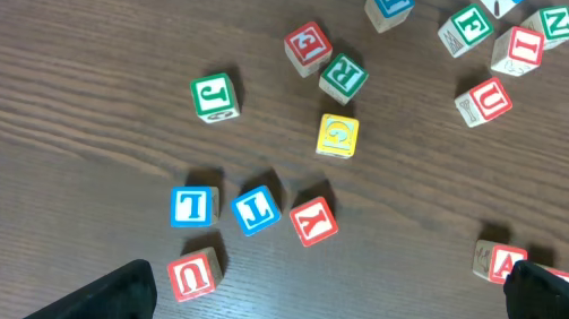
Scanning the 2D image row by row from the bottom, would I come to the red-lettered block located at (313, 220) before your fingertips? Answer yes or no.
No.

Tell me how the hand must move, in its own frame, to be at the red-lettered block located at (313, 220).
Move 1.0cm left, 10.1cm down and 16.3cm forward.

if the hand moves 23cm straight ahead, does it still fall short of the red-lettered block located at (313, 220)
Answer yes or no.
no

